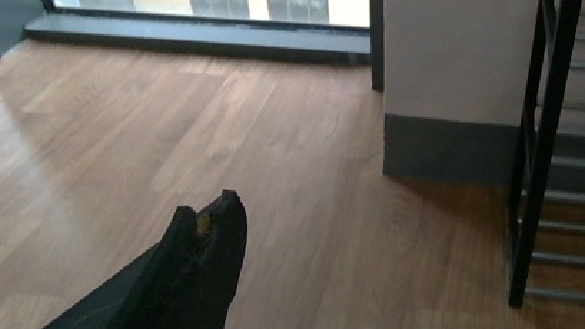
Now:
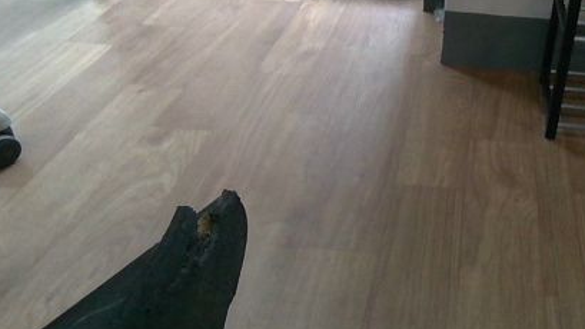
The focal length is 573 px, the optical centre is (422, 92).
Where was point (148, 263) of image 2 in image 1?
on the gripper
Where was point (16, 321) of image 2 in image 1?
[6, 324]
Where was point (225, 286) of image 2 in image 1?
on the gripper
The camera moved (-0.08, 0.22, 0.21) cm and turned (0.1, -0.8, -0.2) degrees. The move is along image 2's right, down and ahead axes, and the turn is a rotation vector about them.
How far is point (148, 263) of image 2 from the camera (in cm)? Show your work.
In image 1: it moves with the camera, so can't triangulate
Depth by eye ≈ 7.5 cm
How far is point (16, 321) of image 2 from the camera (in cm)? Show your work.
In image 1: (6, 324)
Lens distortion: small
With the camera's turn undone = (6, 324) rotated by (-0.1, 0.8, 0.2) degrees = (17, 321)
Parallax in x = 17 - 16 = 1 px, too small to triangulate
Depth by eye ≈ 65.6 cm
